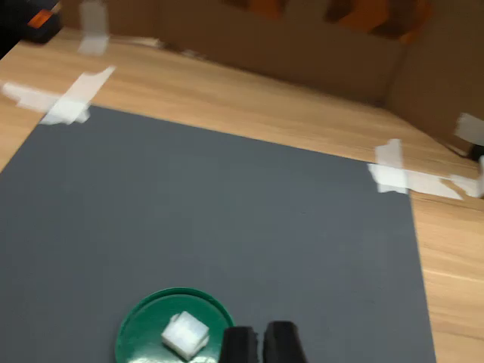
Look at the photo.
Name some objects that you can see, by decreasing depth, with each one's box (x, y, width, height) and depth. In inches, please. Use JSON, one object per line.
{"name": "white tape strip", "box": [79, 0, 31, 55], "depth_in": 24.1}
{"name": "cardboard box", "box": [104, 0, 380, 155], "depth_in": 21.4}
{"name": "white tape strip", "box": [40, 67, 75, 58], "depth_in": 20.5}
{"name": "white tape strip", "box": [2, 82, 86, 38], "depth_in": 20.4}
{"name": "white tape strip", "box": [368, 139, 116, 61], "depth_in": 20.2}
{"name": "dark gray mat", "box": [0, 107, 435, 256], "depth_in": 16.5}
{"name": "green round lid", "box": [115, 287, 119, 76], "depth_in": 13.2}
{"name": "white cube", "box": [161, 312, 48, 49], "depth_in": 12.9}

